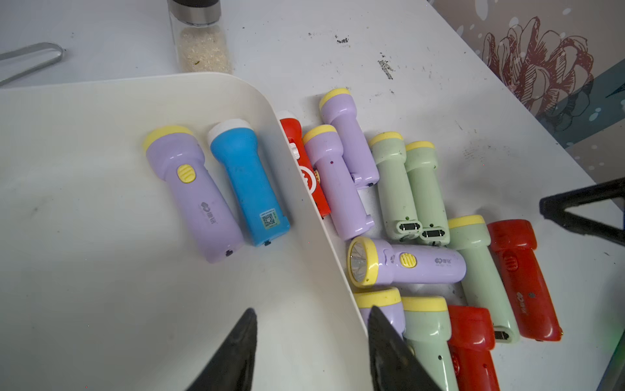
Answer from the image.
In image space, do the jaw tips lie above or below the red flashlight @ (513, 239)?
below
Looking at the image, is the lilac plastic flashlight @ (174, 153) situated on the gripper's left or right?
left
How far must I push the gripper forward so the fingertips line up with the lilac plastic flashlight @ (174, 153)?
about 12.3 cm
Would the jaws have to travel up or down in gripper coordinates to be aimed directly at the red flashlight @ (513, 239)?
down
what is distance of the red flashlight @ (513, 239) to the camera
about 25.9 cm
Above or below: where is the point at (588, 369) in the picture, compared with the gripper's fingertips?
below
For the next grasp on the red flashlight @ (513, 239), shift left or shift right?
right
